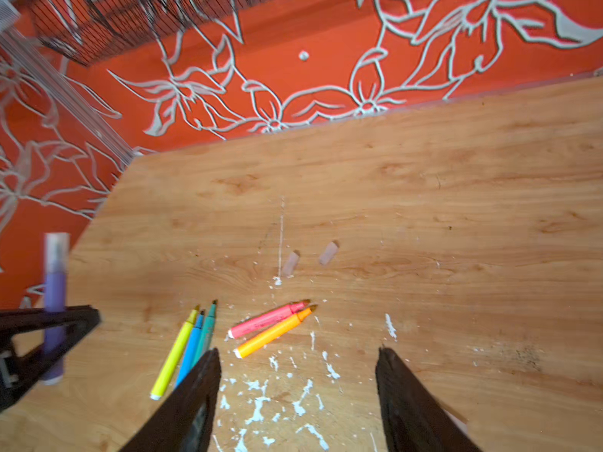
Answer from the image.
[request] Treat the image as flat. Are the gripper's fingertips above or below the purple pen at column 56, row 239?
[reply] The gripper's fingertips appear below the purple pen at column 56, row 239 in the image.
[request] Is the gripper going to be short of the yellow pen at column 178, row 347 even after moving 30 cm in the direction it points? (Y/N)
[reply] N
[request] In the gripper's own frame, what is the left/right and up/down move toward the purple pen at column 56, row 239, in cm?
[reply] The in-plane displacement from the gripper axis to the purple pen at column 56, row 239 amounts to 22.8 cm to the left and 4.2 cm down.
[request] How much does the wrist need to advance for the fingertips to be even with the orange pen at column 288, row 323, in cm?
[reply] Close to 19.4 cm.
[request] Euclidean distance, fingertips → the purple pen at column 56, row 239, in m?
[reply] 0.276 m away.
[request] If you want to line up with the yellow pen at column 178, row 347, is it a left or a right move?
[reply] Going by the photo, left.
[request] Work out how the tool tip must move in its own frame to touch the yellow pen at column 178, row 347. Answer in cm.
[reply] Go 17.8 cm to the left, 25.5 cm down and 20.3 cm forward.
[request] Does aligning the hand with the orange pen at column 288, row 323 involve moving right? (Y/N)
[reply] N
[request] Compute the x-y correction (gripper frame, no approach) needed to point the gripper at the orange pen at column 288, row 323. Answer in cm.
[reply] The in-plane displacement from the gripper axis to the orange pen at column 288, row 323 amounts to 1.1 cm to the left and 20.0 cm down.
